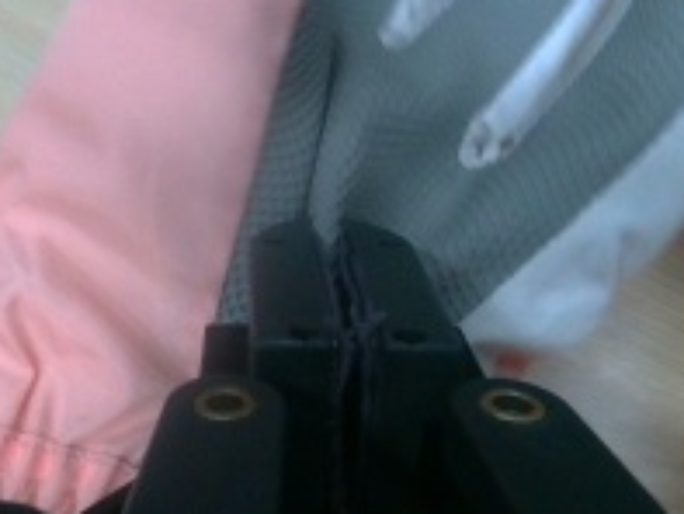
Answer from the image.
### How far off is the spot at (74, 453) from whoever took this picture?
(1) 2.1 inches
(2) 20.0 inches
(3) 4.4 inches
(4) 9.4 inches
3

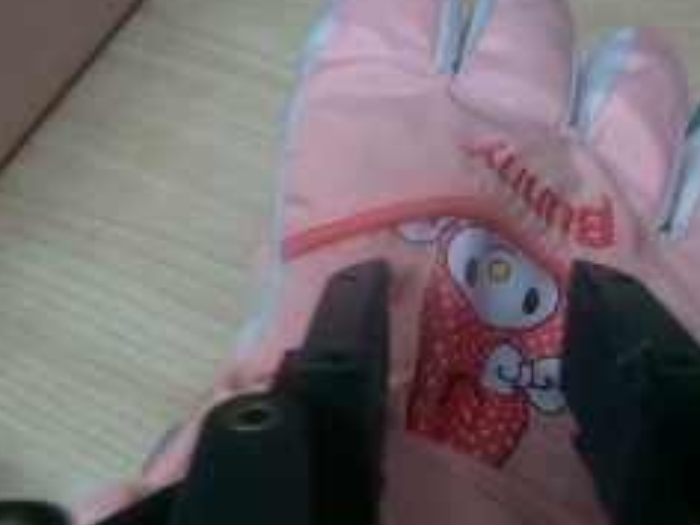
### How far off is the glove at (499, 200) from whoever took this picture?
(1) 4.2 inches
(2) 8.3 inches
1

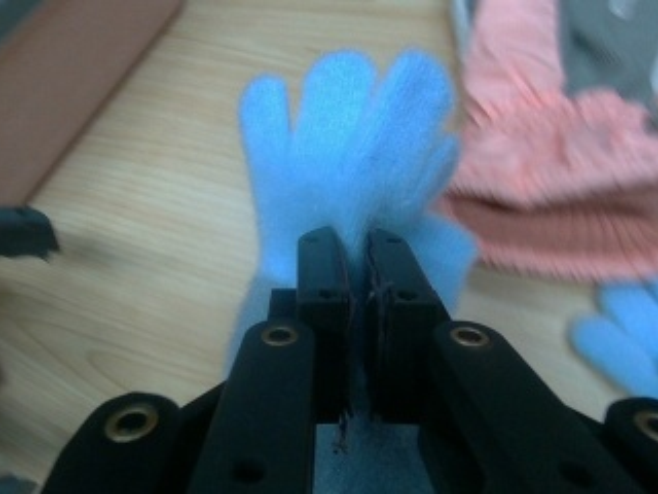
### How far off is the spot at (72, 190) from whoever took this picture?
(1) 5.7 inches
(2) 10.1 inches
2

